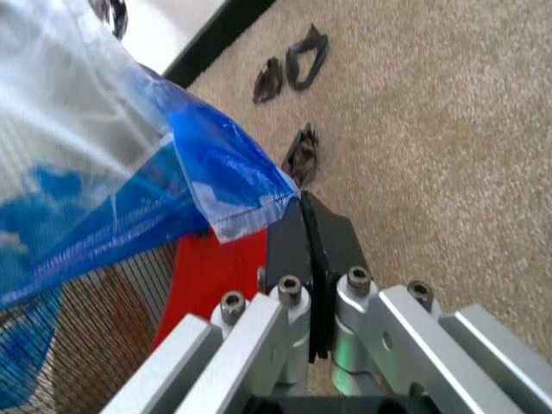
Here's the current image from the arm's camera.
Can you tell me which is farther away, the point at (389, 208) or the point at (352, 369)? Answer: point at (389, 208)
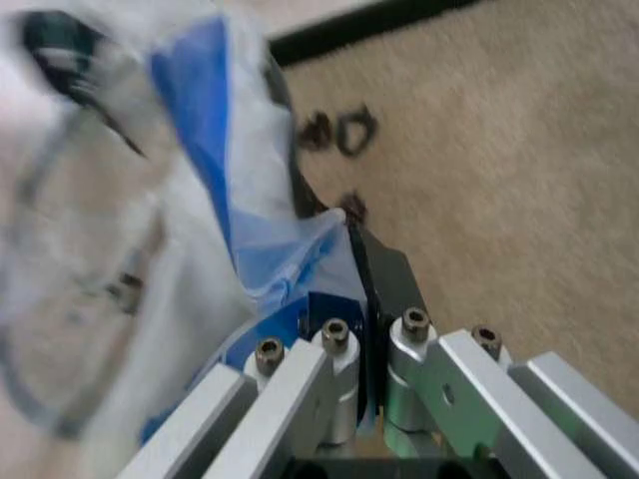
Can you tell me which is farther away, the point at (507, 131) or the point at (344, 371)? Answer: point at (507, 131)
